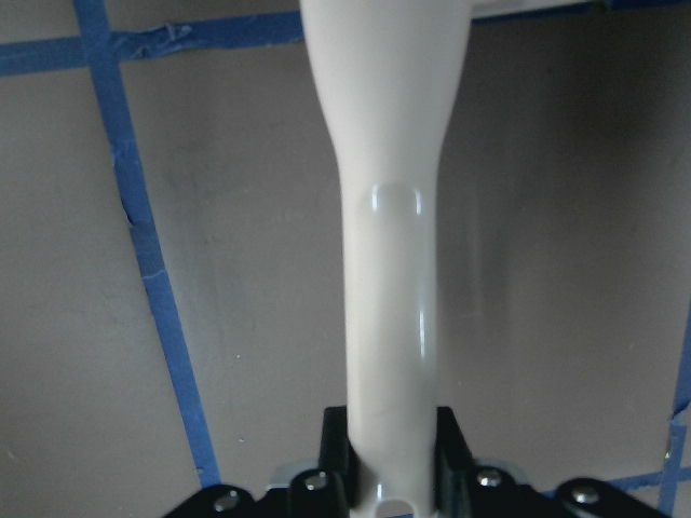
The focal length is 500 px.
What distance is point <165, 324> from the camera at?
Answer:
About 20.9 cm
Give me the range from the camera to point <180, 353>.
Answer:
About 21.4 cm
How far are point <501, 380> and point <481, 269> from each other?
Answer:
About 5.9 cm
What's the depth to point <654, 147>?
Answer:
About 20.0 cm
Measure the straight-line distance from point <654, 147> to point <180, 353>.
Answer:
About 21.3 cm
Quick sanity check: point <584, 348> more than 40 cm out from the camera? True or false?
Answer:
False
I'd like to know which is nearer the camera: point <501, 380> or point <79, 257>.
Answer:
Point <79, 257>
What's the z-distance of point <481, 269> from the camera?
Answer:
About 21.3 cm
